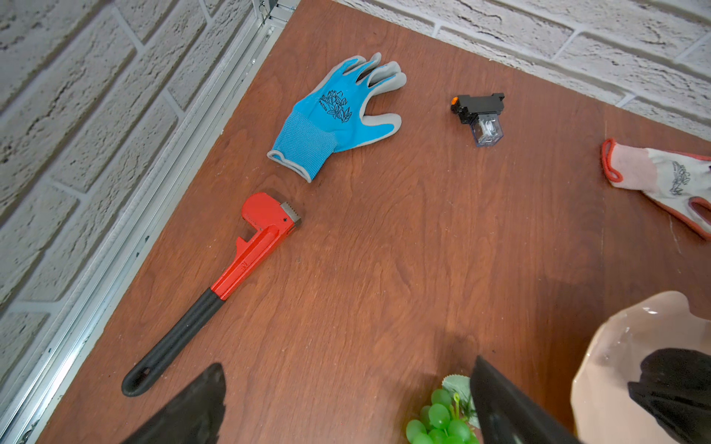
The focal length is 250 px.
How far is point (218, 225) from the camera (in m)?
0.29
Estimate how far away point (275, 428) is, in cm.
24.0
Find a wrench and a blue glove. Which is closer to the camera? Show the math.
Wrench: pixel (239, 262), depth ≈ 26.8 cm
Blue glove: pixel (330, 111), depth ≈ 33.6 cm
Depths: 26.8 < 33.6
Answer: wrench
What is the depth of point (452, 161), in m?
0.35
